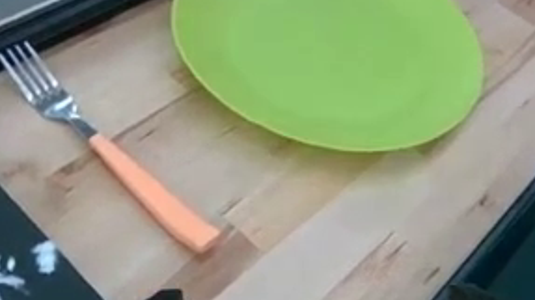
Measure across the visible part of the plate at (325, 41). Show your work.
Real size ≈ 25.4 cm
Edge pixels: (174, 5), (482, 81)
Size in pixels = sqrt((482 - 174)^2 + (81 - 5)^2) = 317 px
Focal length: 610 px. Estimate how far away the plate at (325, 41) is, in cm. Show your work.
Depth = focal length * real size / size in pixels = 610 * 25.4 / 317 = 48.9 cm
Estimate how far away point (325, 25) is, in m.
0.514
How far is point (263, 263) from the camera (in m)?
0.378
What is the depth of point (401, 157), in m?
0.448
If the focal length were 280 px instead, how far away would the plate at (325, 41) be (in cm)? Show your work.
Depth = focal length * real size / size in pixels = 280 * 25.4 / 317 = 22.4 cm
